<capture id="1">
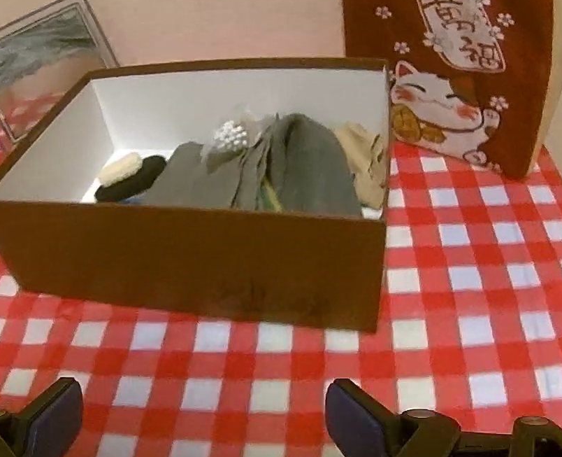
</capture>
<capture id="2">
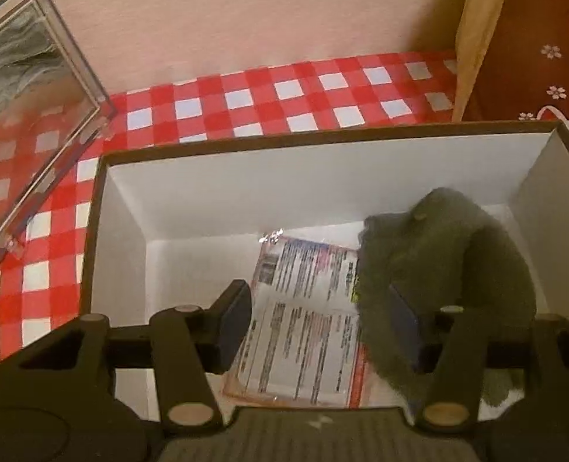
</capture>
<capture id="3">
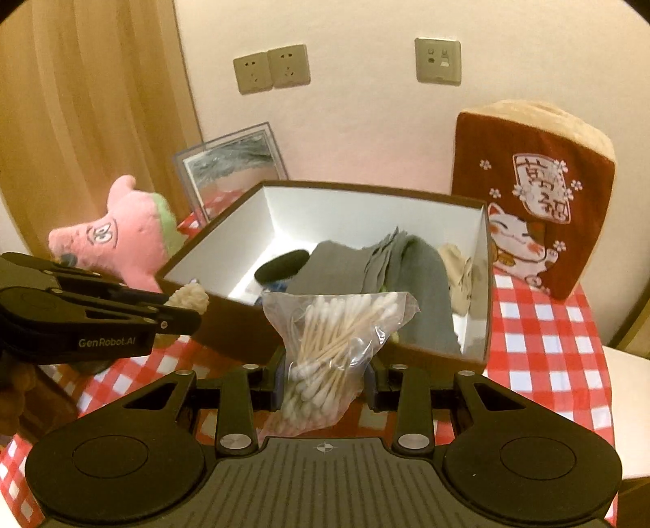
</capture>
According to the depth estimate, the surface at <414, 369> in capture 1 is 37 cm from the camera.
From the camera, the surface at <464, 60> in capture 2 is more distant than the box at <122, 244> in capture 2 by 9 cm.
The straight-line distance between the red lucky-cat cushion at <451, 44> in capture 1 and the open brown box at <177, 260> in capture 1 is 33 cm.
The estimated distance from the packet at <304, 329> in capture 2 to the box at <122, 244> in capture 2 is 15 cm.
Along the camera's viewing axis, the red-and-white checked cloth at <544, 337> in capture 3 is 31 cm out.
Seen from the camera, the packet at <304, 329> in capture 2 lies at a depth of 32 cm.
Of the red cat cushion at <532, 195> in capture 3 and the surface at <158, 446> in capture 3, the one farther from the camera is the red cat cushion at <532, 195> in capture 3.
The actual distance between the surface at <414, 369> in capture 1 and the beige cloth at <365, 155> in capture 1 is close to 23 cm.
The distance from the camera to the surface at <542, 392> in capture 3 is 26 cm.
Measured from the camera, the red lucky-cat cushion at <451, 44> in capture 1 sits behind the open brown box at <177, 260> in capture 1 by 9 cm.
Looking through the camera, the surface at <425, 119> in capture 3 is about 50 cm away.
